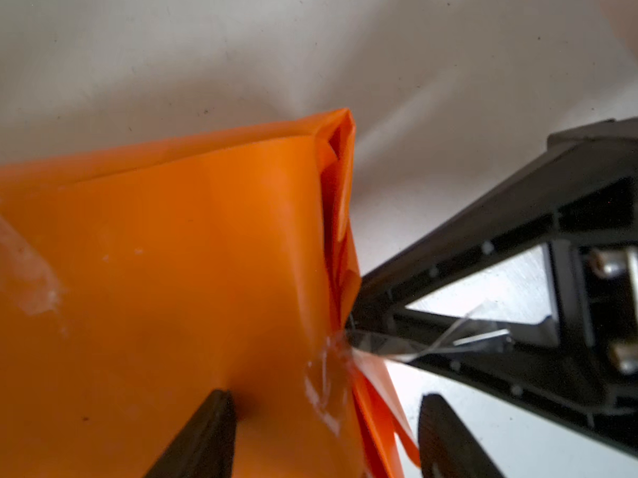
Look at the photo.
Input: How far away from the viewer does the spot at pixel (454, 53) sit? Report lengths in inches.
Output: About 6.2 in.
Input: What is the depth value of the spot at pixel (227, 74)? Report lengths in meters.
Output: About 0.157 m.
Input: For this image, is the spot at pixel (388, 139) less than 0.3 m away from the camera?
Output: Yes.
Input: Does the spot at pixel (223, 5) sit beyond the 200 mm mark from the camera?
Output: No.
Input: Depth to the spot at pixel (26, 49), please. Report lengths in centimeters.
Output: About 15.6 cm.
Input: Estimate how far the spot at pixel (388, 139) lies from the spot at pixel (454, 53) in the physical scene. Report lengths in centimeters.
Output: About 4.8 cm.
